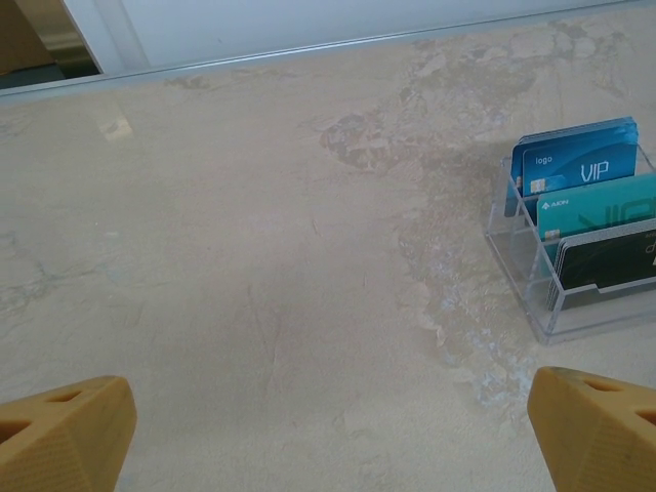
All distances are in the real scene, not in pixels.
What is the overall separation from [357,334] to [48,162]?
348 mm

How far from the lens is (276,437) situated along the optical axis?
0.811 ft

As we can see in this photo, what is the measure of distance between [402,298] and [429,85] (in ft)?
0.84

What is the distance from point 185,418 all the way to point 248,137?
10.24 inches

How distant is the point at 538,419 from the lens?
0.09 metres

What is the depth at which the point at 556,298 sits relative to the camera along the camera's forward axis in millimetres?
267

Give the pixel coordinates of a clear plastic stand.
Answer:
(534, 296)

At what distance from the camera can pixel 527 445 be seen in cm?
23.8

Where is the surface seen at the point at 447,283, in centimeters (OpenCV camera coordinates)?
(9.3, 3.0, 30.0)

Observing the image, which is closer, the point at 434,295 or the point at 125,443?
the point at 125,443

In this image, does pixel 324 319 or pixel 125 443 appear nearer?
pixel 125 443

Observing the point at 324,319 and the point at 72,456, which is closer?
the point at 72,456

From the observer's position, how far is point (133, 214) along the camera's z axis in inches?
13.79

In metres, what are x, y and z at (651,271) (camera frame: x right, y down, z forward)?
(0.225, 0.019, 0.271)

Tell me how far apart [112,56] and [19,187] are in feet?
0.82

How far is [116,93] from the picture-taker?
449 mm

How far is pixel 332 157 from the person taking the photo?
37.6 cm

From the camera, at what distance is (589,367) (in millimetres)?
261
